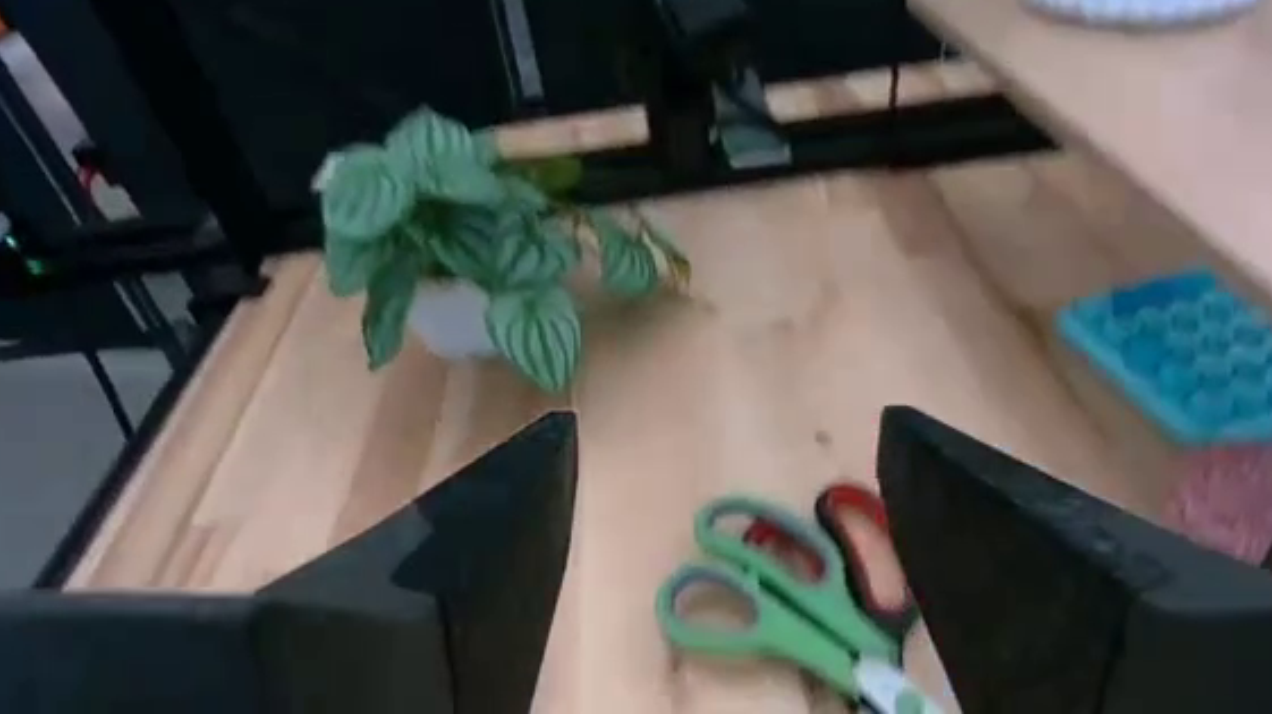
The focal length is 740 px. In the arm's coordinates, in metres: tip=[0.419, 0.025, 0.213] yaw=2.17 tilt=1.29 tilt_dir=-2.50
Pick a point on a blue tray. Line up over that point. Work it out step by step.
Blue tray: at (1198, 352)
Going straight down, the gripper lands: below the picture
Offset right in the picture ≈ 0.241 m
Offset up in the picture ≈ 0.209 m
Picture right, in the arm's axes = (cos(yaw), sin(yaw)) = (cos(2.17), sin(2.17)) = (-0.564, 0.826)
Picture up, in the arm's axes = (-sin(yaw), cos(yaw)) = (-0.826, -0.564)
Move = offset right * picture right + offset up * picture up = 0.241 * (-0.564, 0.826) + 0.209 * (-0.826, -0.564) = (-0.309, 0.081) m
New position = tip + move = (0.419, 0.025) + (-0.309, 0.081) = (0.110, 0.106) m
Length of the move = sqrt((-0.309)^2 + 0.081^2) = 0.319 m
Lined up already (within 0.02 m)? 0.319 >= 0.02, so no
